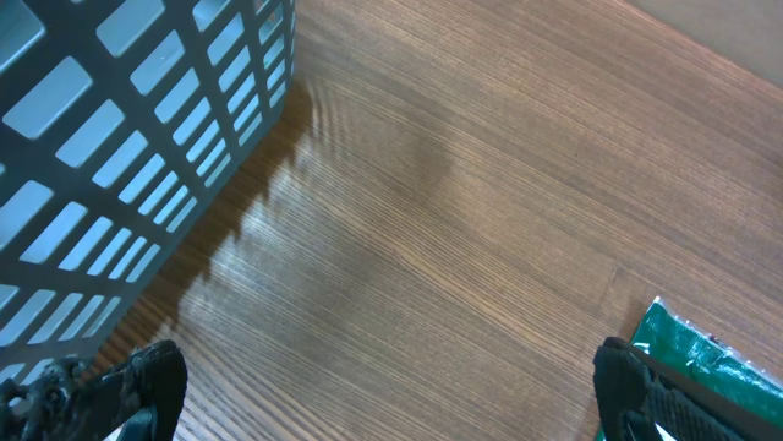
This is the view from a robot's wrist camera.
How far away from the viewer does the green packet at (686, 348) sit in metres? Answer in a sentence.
The depth of the green packet at (686, 348) is 0.315 meters.
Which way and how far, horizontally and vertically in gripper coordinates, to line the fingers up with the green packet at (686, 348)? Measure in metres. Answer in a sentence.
In the end effector's frame, pointing the fingers straight at the green packet at (686, 348) calls for a shift of 0.235 meters to the right and 0.157 meters down.
